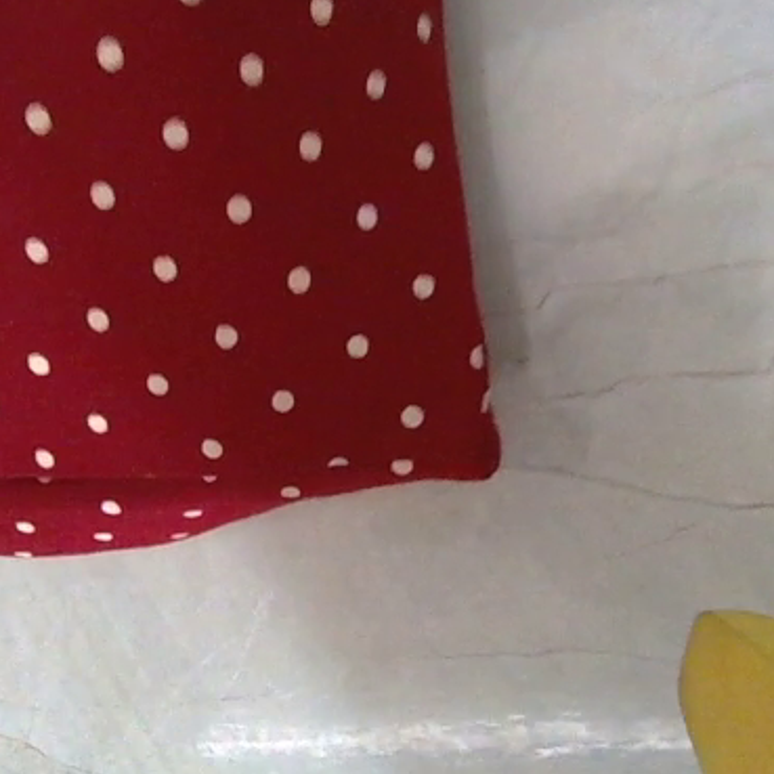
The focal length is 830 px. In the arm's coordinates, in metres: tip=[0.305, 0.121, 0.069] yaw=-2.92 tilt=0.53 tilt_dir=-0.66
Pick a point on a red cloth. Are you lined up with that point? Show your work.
Red cloth: at (57, 221)
Going straight down, the gripper lands at: (429, 533)
Gap right in the image ≈ -0.038 m
Gap up in the image ≈ 0.052 m
Image right, in the arm's axes = (cos(yaw), sin(yaw)) = (cos(-2.92), sin(-2.92)) = (-0.976, -0.220)
Image up, in the arm's axes = (-sin(yaw), cos(yaw)) = (0.220, -0.976)
Move = gap right * image right + gap up * image up = -0.038 * (-0.976, -0.220) + 0.052 * (0.220, -0.976) = (0.049, -0.042) m
Goal = tip + move = (0.305, 0.121) + (0.049, -0.042) = (0.354, 0.079) m
Distance to move = sqrt(0.049^2 + (-0.042)^2) = 0.065 m
Lined up (within 0.02 m)? 0.065 >= 0.02, so no
